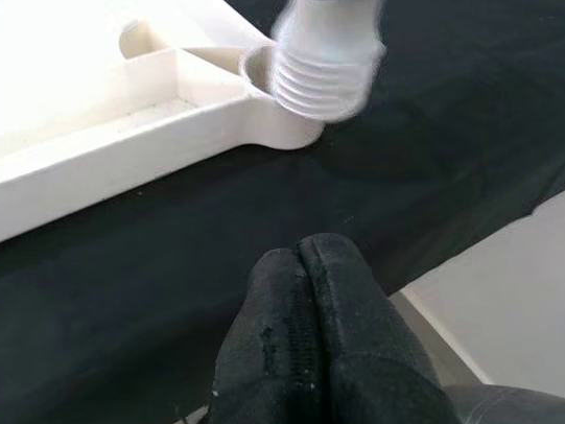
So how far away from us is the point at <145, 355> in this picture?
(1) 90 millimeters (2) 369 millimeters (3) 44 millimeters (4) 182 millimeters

(4) 182 millimeters

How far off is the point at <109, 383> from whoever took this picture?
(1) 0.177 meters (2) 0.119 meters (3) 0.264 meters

(1) 0.177 meters

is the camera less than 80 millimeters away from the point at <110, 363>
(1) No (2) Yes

(1) No

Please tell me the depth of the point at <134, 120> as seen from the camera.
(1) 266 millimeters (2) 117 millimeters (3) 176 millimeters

(1) 266 millimeters

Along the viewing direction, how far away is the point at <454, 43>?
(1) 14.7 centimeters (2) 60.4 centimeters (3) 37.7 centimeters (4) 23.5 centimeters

(3) 37.7 centimeters

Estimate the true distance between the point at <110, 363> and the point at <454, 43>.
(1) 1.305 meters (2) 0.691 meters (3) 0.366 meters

(3) 0.366 meters

